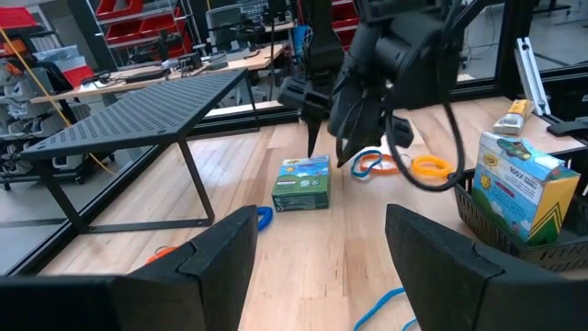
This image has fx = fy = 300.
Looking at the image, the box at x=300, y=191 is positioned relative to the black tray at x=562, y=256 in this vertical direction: up.
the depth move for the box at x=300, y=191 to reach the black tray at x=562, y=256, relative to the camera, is closer
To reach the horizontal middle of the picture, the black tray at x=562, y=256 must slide left.
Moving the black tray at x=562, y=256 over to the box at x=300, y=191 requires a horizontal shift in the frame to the left.
